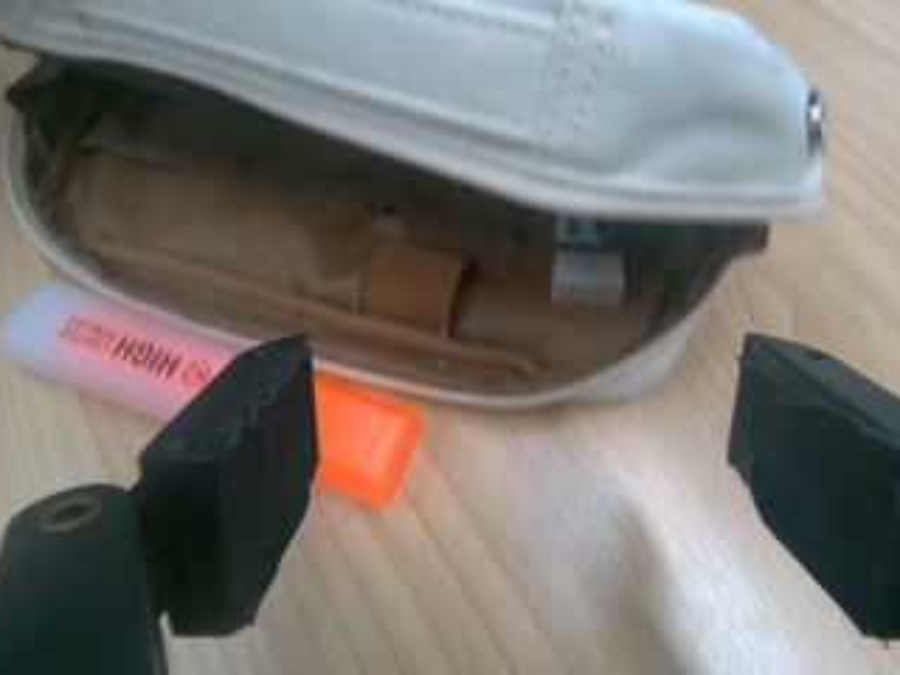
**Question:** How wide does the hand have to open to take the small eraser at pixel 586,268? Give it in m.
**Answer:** Approximately 0.017m.

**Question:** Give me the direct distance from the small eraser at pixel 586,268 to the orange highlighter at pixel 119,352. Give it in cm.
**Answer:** Approximately 12.2cm.

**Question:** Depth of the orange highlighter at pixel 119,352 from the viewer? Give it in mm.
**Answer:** Approximately 158mm.

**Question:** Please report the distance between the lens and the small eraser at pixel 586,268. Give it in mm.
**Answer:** Approximately 152mm.

